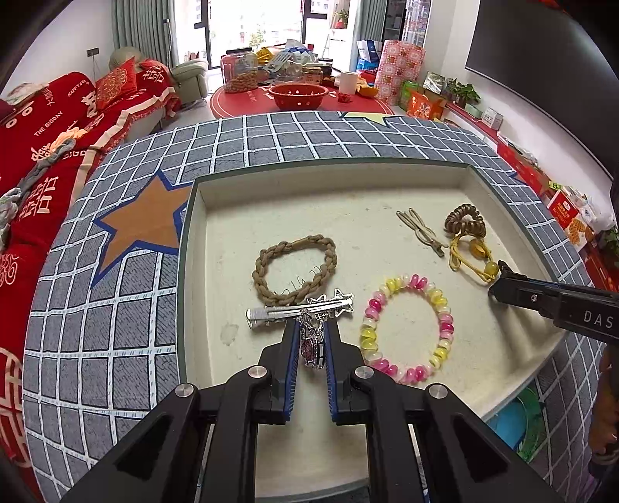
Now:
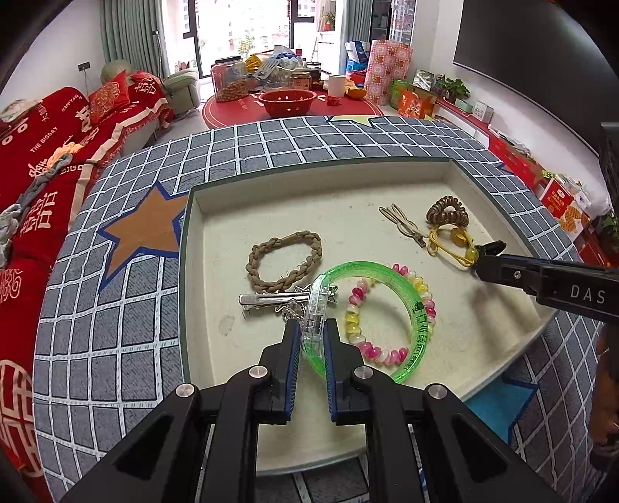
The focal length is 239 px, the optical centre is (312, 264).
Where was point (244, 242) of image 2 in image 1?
[251, 242]
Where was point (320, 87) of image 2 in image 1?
[331, 83]
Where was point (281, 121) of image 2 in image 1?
[292, 114]
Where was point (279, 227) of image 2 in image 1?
[289, 226]
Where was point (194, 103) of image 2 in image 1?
[202, 94]
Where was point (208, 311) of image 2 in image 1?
[209, 317]
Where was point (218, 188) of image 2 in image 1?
[224, 181]
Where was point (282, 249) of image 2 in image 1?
[292, 254]
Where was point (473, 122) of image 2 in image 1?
[482, 128]
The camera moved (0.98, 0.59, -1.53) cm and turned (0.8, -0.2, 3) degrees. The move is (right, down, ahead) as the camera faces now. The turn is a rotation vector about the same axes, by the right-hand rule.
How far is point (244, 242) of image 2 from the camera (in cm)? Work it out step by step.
Match in image 1: (251, 242)
Lens distortion: small
Corrected for the turn = (251, 242) rotated by (-0.8, 0.2, -3) degrees = (251, 249)
Disparity in x = 251 − 244 = 7 px, too small to triangulate
Depth ≈ 18.8 cm
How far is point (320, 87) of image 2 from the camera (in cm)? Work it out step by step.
Match in image 1: (331, 83)
Lens distortion: too large to triangulate
Depth ≈ 88.0 cm
